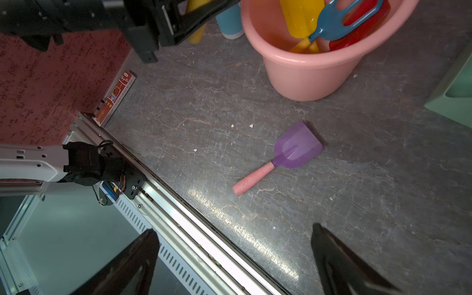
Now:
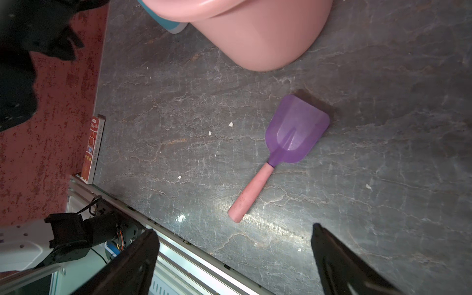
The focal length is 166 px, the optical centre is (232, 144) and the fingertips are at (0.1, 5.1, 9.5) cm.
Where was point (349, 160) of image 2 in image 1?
[325, 178]
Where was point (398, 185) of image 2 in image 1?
[348, 203]
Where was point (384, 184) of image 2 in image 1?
[340, 199]
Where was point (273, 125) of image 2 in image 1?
[283, 138]
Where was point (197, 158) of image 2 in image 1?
[216, 140]
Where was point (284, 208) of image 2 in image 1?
[272, 197]
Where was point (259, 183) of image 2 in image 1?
[261, 174]
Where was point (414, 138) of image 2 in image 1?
[365, 177]
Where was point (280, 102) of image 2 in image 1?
[292, 124]
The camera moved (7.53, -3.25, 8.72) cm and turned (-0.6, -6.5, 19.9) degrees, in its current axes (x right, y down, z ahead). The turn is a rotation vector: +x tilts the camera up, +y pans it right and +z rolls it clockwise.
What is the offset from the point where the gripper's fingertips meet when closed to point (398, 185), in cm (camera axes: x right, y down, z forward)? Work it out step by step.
In image 1: (348, 203)
Lens distortion: small, but non-square pixels can throw off triangulation
Depth by eye ≈ 20.0 cm
Right of the camera ≈ 20.1 cm
Down from the camera ≈ 4.7 cm
From the fingertips = (right, down, depth) - fingertips = (20.1, 4.7, 20.0) - (0.1, 5.1, 9.5) = (20.0, -0.4, 10.5) cm
Between the fingers? no
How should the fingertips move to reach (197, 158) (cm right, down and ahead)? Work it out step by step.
In image 1: (216, 140)
Lens distortion: small
With the camera's turn undone = (216, 140) rotated by (0.6, 6.5, -19.9) degrees = (234, 141)
Disparity in x = 234 - 197 = 37 px
Pixels from centre = 234 - 232 = 2 px
Depth = (focal length · move right - pixels from centre · move ahead) / disparity = (166 · 7.53 - 2 · 8.72) / 37 = (1249.98 - 17.44) / 37 = 1232.54 / 37 = 33.3 cm
Right of the camera ≈ -7.0 cm
Down from the camera ≈ 2.6 cm
From the fingertips = (right, down, depth) - fingertips = (-7.0, 2.6, 33.3) - (0.1, 5.1, 9.5) = (-7.1, -2.5, 23.8) cm
Between the fingers? no
